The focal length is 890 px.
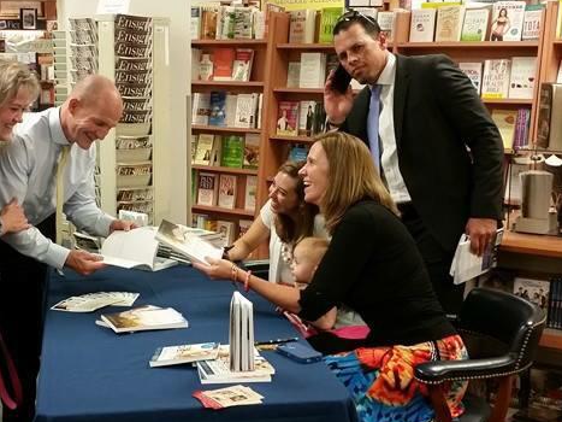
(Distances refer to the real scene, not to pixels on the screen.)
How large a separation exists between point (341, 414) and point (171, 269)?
1419 millimetres

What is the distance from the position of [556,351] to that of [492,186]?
0.77 meters

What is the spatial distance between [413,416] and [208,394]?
0.77 m

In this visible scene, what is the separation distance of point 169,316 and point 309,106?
13.3 feet

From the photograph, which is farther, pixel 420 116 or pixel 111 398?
pixel 420 116

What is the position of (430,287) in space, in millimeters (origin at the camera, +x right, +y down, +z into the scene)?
(443, 229, 2707)

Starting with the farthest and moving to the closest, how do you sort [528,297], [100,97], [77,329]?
[528,297] → [100,97] → [77,329]

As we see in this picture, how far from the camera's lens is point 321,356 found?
2.33m

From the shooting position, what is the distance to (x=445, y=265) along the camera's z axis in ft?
11.3

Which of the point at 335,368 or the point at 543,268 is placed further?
the point at 543,268

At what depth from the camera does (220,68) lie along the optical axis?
6.88m

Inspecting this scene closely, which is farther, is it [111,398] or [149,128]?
[149,128]

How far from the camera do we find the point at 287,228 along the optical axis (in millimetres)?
3145

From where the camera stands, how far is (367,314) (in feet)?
8.74

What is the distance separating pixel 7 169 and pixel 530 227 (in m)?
2.08

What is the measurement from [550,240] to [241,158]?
365 centimetres

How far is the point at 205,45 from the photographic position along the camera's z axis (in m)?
6.93

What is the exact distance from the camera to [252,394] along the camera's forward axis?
6.65 feet

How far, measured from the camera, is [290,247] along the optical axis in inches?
122

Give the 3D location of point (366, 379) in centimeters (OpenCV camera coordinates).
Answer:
(24, 48, 257)

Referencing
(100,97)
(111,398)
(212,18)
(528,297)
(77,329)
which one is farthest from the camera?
(212,18)

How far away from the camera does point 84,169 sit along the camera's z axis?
336cm

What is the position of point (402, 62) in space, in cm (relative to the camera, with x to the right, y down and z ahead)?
(46, -57, 349)
